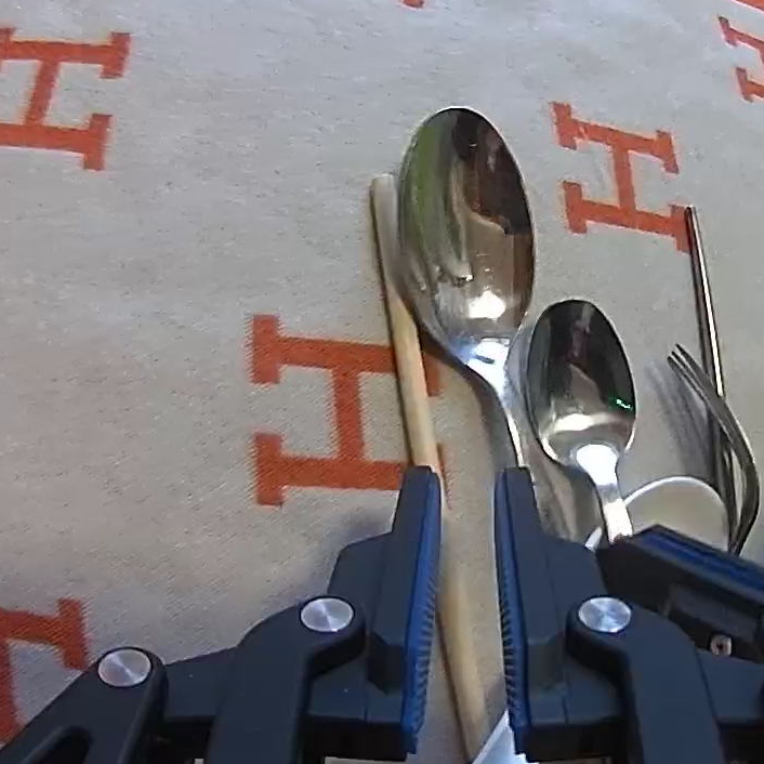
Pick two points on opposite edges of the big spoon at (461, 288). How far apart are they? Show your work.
Physical size ≈ 3.0 cm
Edges: (408, 291), (532, 285)
Size in pixels = √((532 − 408)² + (291 − 285)²) = 124 px
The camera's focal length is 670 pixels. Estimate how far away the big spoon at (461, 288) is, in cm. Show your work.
Depth = focal length × physical size / size in pixels = 670 × 3.0 / 124 = 16.2 cm
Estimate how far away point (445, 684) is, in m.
0.143
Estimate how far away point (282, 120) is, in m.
0.171
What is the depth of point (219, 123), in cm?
16.4
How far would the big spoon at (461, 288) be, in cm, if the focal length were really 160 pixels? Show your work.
Depth = focal length × physical size / size in pixels = 160 × 3.0 / 124 = 3.9 cm
